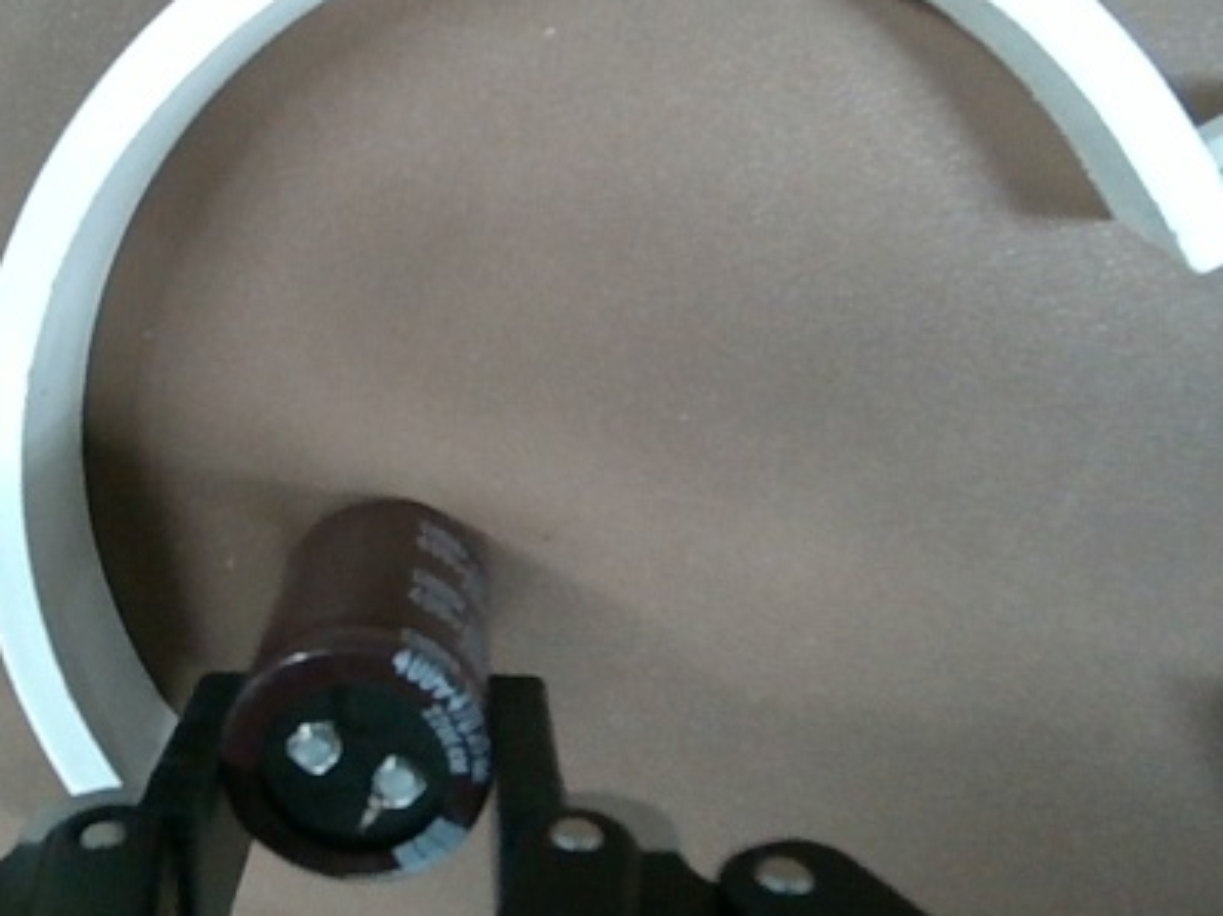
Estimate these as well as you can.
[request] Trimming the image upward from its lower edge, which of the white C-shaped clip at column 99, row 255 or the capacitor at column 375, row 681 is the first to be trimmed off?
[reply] The capacitor.
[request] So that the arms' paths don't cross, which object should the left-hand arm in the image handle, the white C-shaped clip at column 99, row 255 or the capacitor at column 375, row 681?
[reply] The white C-shaped clip.
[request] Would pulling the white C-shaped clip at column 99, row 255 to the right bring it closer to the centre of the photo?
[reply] Yes.
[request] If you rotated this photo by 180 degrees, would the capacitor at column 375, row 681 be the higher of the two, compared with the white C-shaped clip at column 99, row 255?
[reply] Yes.
